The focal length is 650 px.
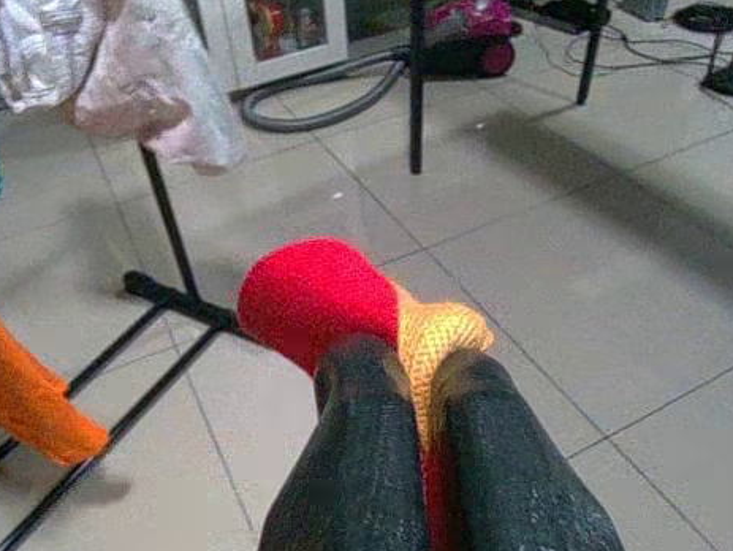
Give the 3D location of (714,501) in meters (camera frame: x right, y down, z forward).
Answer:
(0.482, 0.313, 0.873)

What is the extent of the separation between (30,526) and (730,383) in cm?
106.7

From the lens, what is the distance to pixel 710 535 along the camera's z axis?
33.12 inches

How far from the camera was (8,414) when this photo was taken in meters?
0.76

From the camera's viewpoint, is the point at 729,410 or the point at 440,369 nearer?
the point at 440,369

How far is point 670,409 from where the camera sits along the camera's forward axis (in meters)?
0.97

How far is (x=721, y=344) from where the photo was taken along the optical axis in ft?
3.45

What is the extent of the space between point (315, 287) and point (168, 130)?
0.78 meters

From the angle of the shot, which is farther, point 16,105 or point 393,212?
point 393,212

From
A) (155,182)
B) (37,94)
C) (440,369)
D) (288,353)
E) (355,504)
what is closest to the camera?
(355,504)

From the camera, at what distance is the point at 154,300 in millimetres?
1166

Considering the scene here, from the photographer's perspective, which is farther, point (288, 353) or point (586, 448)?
point (586, 448)

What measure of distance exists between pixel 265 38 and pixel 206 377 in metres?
0.94

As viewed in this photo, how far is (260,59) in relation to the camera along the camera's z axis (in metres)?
1.62

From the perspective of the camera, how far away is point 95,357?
109.0cm

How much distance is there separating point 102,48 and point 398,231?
2.220ft

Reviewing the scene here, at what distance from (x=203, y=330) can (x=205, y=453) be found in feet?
0.81

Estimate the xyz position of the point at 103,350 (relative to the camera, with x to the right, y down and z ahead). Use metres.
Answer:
(-0.458, 0.132, 1.102)

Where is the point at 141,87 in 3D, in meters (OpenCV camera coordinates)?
(-0.273, -0.227, 0.781)

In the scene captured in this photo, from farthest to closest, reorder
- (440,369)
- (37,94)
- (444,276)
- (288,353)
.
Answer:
(444,276), (37,94), (288,353), (440,369)

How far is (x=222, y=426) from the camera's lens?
98.9 cm

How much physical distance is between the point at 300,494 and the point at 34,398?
80.8 centimetres

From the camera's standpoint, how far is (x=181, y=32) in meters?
0.76
